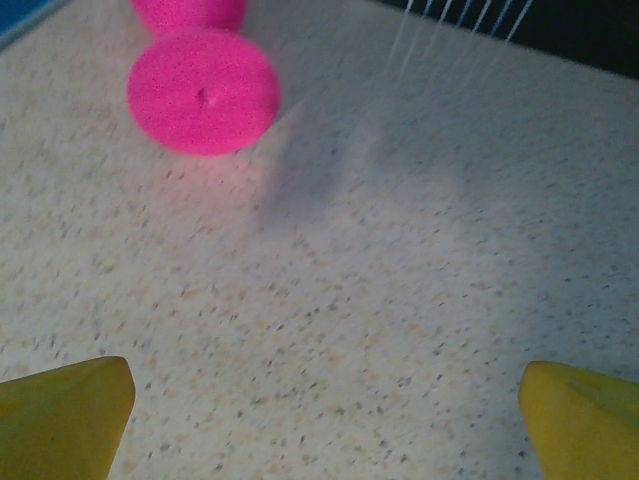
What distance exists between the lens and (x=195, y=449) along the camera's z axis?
0.14 meters

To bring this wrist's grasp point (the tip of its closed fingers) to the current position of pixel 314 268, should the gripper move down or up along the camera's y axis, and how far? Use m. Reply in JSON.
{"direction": "up", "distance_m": 0.020}

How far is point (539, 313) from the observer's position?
20.8cm

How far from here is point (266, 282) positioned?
187 millimetres

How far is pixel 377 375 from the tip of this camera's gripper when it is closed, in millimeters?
86

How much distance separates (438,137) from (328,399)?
20.4cm

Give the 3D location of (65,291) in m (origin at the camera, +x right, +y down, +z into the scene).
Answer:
(-0.110, 0.022, 0.166)

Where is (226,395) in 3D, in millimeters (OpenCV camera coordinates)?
(-37, 62, 155)

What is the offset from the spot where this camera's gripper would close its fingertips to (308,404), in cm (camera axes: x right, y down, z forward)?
(-0.6, 3.3, 6.5)

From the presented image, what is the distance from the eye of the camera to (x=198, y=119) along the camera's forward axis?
0.21 metres

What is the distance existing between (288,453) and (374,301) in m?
0.08

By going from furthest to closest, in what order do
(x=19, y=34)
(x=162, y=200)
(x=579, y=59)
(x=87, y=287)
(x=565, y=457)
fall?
(x=579, y=59)
(x=19, y=34)
(x=162, y=200)
(x=87, y=287)
(x=565, y=457)

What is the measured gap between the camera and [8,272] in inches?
6.56

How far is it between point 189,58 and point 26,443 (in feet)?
0.54

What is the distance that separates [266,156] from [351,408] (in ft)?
0.49

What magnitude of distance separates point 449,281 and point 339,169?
0.09 metres

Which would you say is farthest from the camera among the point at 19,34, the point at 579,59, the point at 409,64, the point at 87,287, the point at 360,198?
the point at 579,59

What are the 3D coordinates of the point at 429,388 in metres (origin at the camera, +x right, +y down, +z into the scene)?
(0.049, 0.066, 0.172)

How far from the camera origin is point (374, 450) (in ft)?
0.50

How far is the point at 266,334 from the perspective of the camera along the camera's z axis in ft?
0.56

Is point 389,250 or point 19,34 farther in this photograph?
point 19,34

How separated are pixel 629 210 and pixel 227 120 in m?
0.28

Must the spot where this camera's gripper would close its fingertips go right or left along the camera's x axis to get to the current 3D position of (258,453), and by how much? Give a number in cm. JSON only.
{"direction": "left", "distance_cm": 2.4}

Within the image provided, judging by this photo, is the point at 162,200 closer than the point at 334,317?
No

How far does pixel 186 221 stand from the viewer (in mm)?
199

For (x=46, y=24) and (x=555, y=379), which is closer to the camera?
(x=555, y=379)

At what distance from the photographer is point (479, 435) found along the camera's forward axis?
0.538ft
